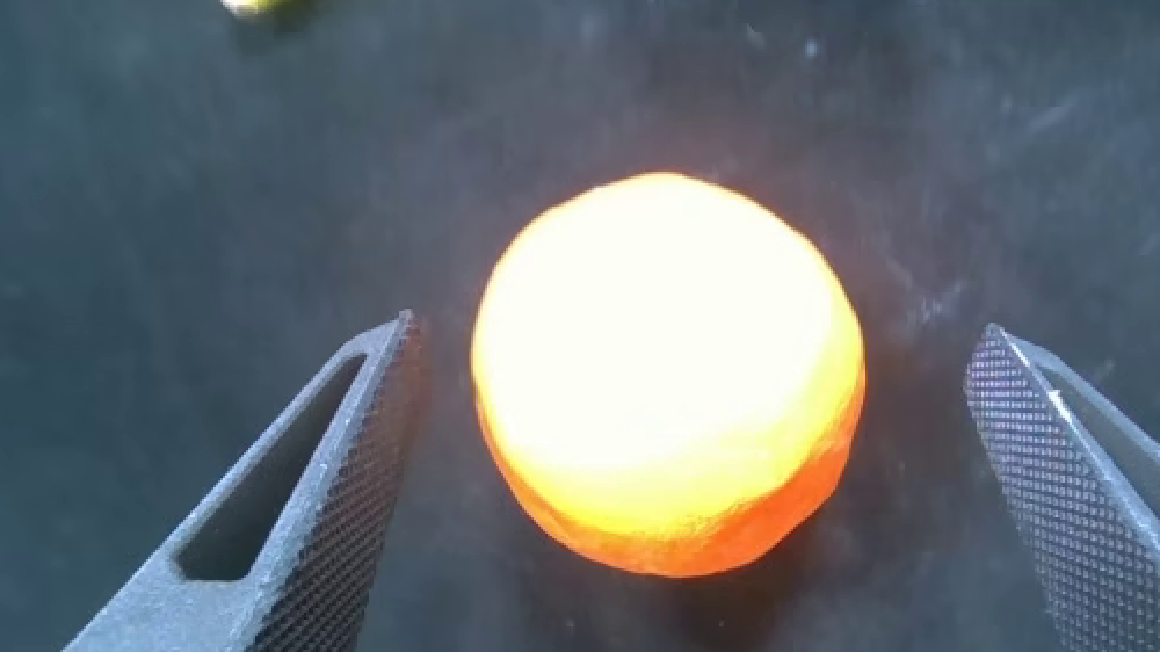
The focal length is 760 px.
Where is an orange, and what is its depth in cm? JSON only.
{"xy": [669, 367], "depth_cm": 11.3}
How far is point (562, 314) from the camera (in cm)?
11.9
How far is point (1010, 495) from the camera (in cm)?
11.3
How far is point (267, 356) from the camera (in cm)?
19.4
